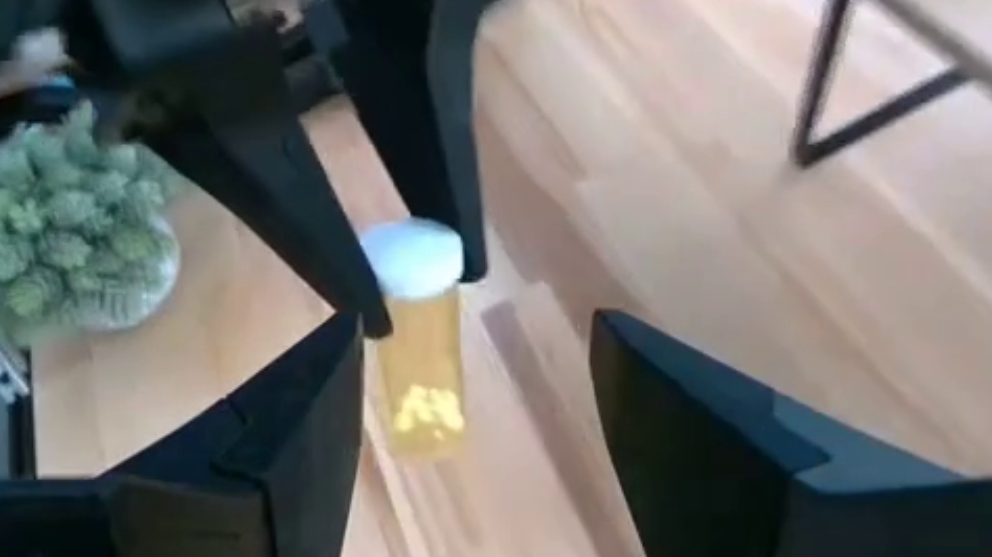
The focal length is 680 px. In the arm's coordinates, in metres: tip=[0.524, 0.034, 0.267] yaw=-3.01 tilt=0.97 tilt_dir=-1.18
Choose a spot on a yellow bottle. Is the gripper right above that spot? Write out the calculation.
Yellow bottle: pixel (413, 248)
Going straight down, the gripper lands at: (645, 539)
Error right in the picture ~ -0.023 m
Error up in the picture ~ 0.033 m
Picture right, in the arm's axes = (cos(yaw), sin(yaw)) = (cos(-3.01), sin(-3.01)) = (-0.991, -0.131)
Picture up, in the arm's axes = (-sin(yaw), cos(yaw)) = (0.131, -0.991)
Move = error right * picture right + error up * picture up = -0.023 * (-0.991, -0.131) + 0.033 * (0.131, -0.991) = (0.027, -0.030) m
Goal = tip + move = (0.524, 0.034) + (0.027, -0.030) = (0.551, 0.004) m
Length of the move = sqrt(0.027**2 + (-0.030)**2) = 0.040 m
Lined up (within 0.02 m)? 0.040 >= 0.02, so no
